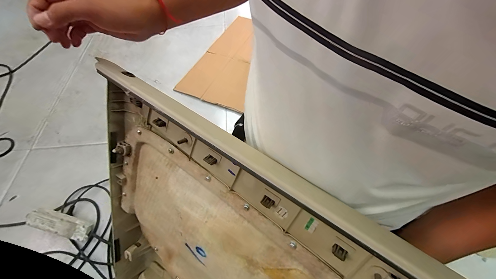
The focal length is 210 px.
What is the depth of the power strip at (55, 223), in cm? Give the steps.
Edge pixels: (27, 214), (89, 234)
Real size ≈ 19.8 cm
Size in the image = √((89 - 27)² + (234 - 214)²) = 65 px
Distance from the camera = focal length × real size / size in the image = 210 × 19.8 / 65 = 64.0 cm
